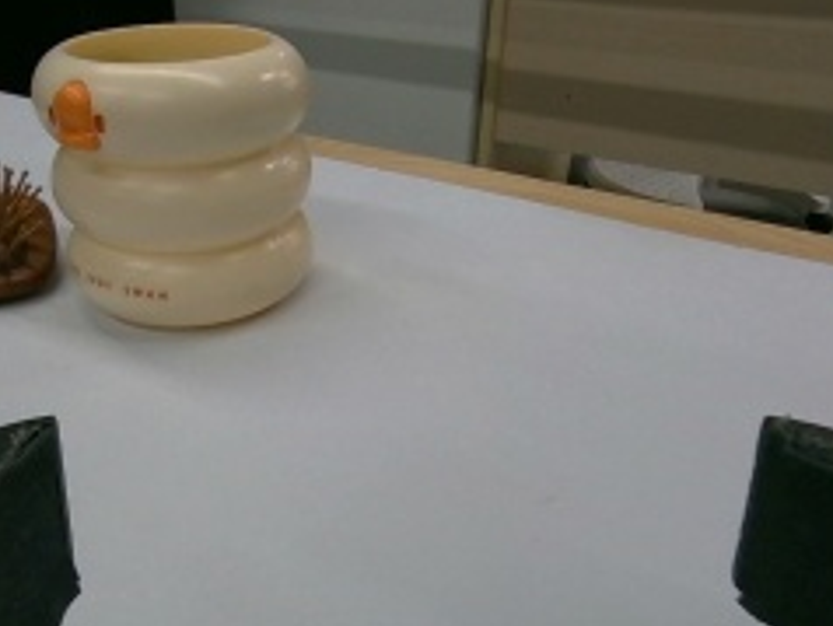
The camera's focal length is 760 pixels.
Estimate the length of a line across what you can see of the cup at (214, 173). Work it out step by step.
Real span ≈ 9.6 cm
Edges: (53, 180), (309, 170)
Span in the image = √((309 − 53)² + (180 − 170)²) = 256 px
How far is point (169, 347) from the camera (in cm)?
29.4
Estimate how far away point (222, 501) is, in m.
0.22
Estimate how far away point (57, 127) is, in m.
0.26
